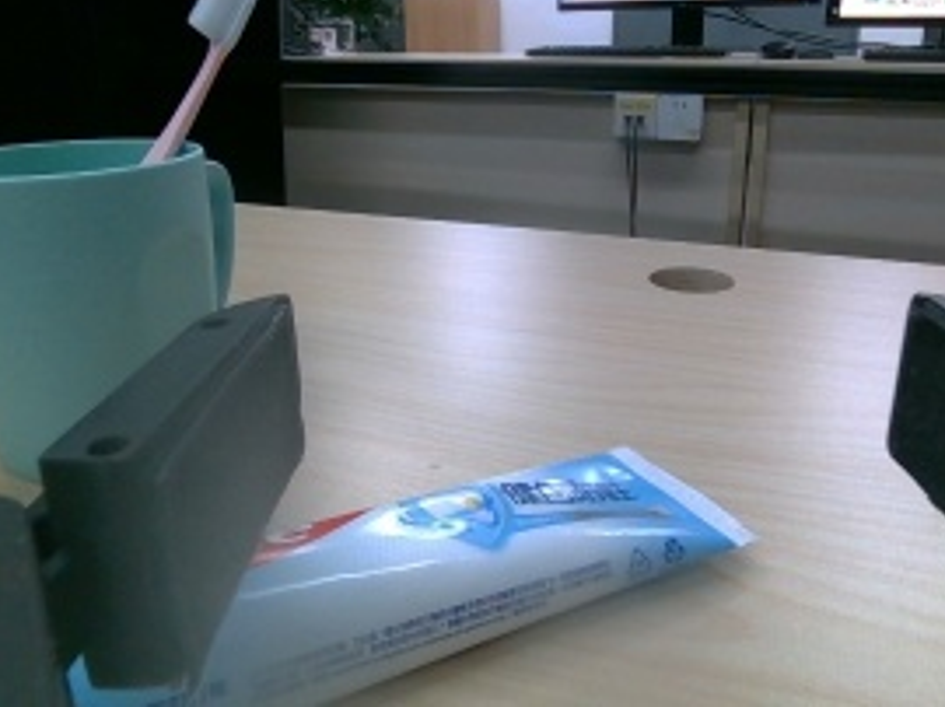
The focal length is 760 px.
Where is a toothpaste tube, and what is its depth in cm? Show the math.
Position in the image: (491, 551)
Edge pixels: (374, 510), (427, 658)
Span in the image = √((427 − 374)² + (658 − 510)²) = 157 px
Physical span ≈ 3.6 cm
Depth = focal length × physical span / span in the image = 760 × 3.6 / 157 = 17.4 cm
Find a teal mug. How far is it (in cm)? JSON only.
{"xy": [64, 295], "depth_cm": 22.0}
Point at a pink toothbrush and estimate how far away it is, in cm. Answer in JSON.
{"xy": [222, 5], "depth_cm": 27.7}
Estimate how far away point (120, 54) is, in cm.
133.9
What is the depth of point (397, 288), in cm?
43.2
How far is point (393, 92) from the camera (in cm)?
160.9
